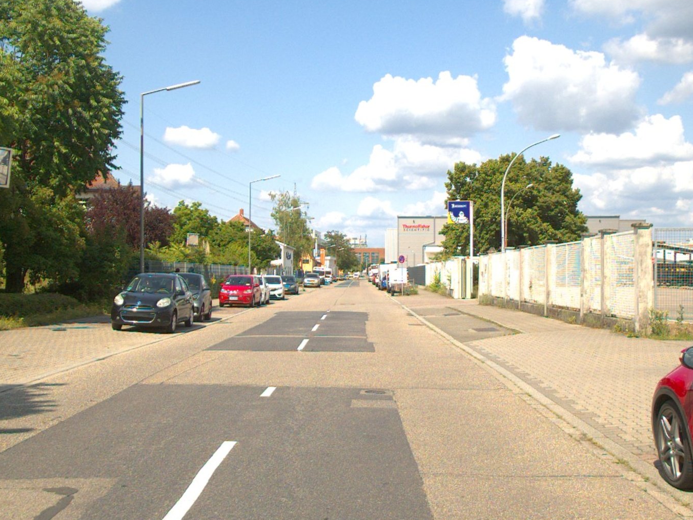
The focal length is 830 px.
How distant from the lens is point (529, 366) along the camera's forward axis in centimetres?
1344

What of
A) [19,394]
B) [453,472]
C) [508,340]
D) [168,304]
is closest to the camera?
[453,472]

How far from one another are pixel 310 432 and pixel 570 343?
9.90 meters

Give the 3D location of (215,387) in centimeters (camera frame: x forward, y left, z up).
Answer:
(1107, 176, -163)

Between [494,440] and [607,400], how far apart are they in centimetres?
271

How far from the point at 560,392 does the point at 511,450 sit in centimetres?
360

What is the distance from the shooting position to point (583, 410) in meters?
9.35

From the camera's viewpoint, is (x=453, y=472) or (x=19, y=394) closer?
(x=453, y=472)

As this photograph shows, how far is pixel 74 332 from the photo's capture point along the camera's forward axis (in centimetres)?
2085

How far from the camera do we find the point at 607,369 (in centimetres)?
1243

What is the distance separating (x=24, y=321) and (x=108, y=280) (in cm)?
1052

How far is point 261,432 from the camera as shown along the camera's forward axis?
26.5 feet

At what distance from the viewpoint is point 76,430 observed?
26.7ft

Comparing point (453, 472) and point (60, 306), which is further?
point (60, 306)

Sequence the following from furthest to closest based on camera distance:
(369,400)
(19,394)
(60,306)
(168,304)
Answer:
(60,306) > (168,304) > (19,394) > (369,400)

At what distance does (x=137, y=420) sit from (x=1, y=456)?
172 cm

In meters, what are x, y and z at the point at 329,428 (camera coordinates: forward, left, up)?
(8.21, 0.17, -1.60)

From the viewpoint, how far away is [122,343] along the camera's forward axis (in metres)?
18.3

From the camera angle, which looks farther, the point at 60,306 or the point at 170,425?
the point at 60,306

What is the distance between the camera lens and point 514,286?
33.4m

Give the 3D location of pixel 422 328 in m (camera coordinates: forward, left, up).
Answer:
(24.38, -2.23, -1.94)

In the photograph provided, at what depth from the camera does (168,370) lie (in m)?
13.0

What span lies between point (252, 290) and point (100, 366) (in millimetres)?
25370
